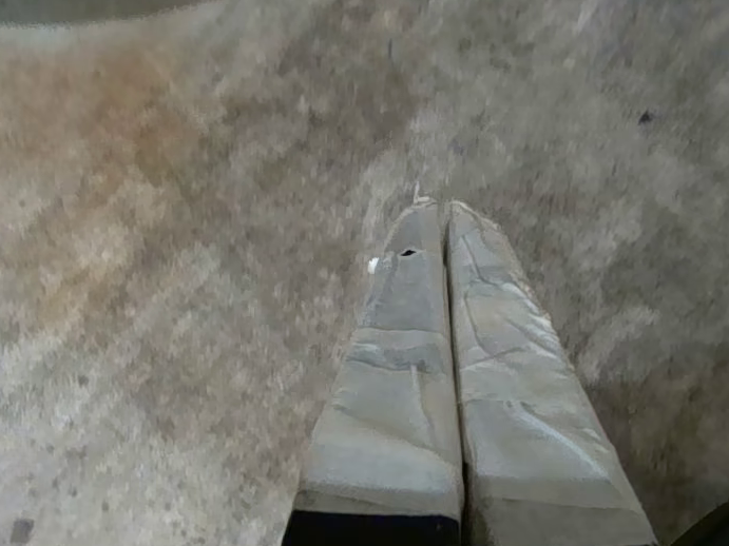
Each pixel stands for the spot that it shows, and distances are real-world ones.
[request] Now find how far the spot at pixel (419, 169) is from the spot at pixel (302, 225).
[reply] 119 mm.
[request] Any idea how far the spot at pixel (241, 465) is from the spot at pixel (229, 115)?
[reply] 317 mm.
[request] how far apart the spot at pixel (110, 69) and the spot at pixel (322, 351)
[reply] 334 mm.
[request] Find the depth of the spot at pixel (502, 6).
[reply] 645 mm.
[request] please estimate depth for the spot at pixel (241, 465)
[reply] 596 mm.
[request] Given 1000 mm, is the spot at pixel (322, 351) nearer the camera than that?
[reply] Yes.
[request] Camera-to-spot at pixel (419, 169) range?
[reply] 627 mm.
